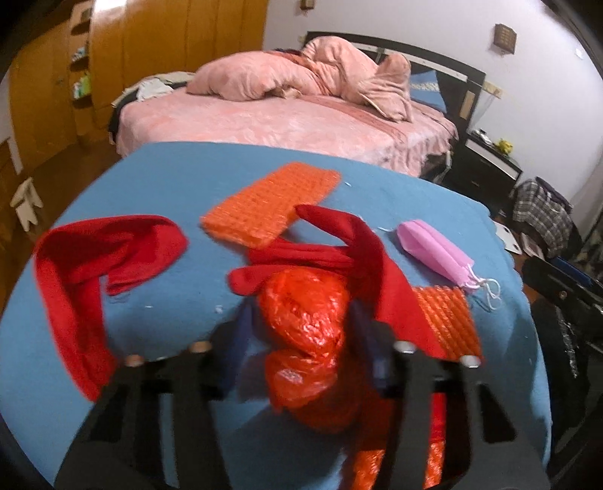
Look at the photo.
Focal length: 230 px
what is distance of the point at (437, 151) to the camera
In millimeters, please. 1112 millimeters
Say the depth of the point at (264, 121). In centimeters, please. 53.4 centimeters
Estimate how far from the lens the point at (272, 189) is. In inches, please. 8.0 inches
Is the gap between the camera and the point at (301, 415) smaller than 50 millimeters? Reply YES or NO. NO
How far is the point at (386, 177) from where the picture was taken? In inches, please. 11.3 inches
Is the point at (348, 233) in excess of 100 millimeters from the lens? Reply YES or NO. YES
